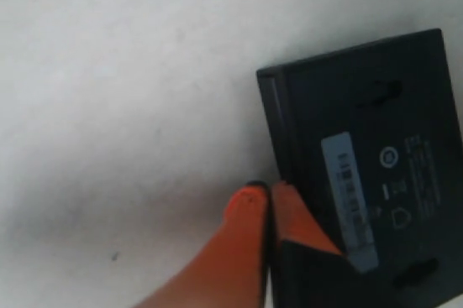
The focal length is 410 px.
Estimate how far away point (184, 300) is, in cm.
6.2
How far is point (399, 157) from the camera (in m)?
0.116
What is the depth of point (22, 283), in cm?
10.9
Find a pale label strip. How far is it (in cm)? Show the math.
Position in the image: (349, 196)
Endpoints: (334, 135), (366, 271)
Size in pixels = sqrt((366 - 334)^2 + (271 - 135)^2) = 140 px
Actual size: about 3.8 cm
Depth = focal length * actual size / size in pixels = 410 * 3.8 / 140 = 11.1 cm
